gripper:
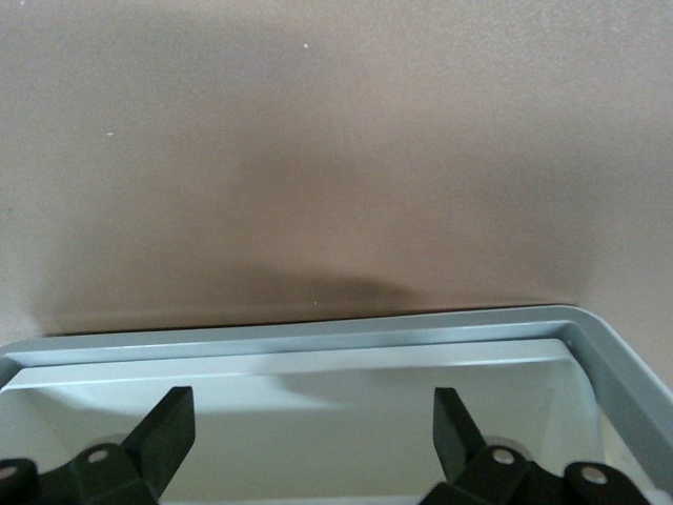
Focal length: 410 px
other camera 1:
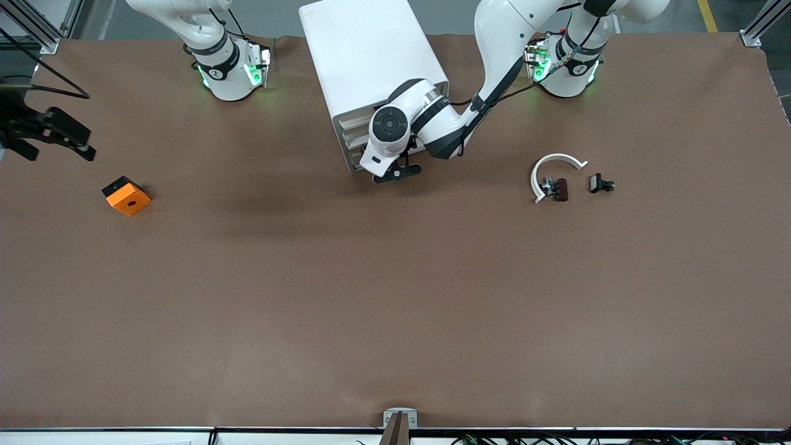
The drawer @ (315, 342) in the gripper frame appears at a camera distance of 18 cm.
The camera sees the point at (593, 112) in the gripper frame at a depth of 14 cm.
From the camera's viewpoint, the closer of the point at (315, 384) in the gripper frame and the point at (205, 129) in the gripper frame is the point at (205, 129) in the gripper frame.
